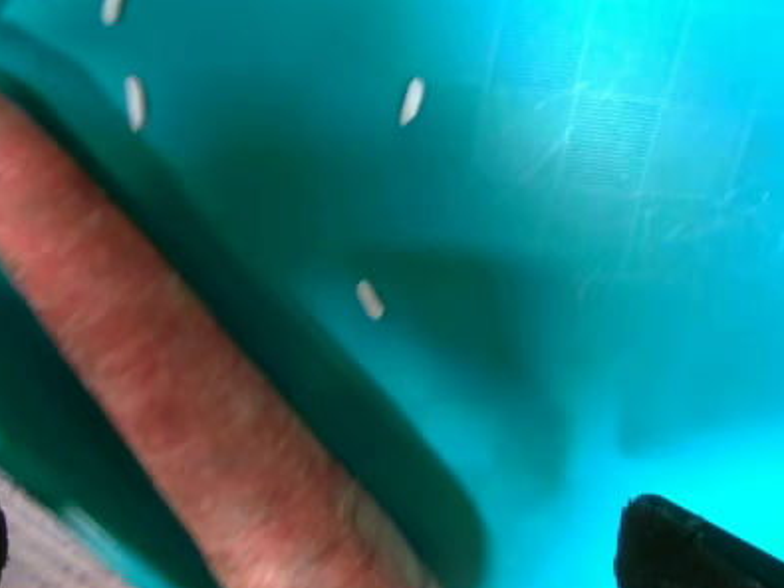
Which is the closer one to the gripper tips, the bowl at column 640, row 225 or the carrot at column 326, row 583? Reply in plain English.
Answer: I'd say the carrot.
